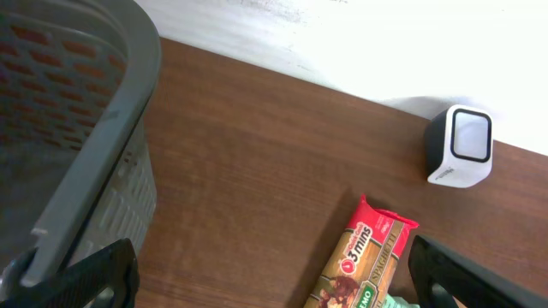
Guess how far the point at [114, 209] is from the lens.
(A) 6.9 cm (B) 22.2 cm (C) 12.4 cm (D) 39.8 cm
(B)
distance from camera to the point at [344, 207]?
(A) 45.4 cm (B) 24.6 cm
(A)
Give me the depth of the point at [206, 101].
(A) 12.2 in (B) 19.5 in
(B)
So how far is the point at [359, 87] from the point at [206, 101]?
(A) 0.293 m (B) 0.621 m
(A)
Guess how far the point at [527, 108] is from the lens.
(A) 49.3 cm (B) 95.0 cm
(A)
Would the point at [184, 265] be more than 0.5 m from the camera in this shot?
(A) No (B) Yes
(A)
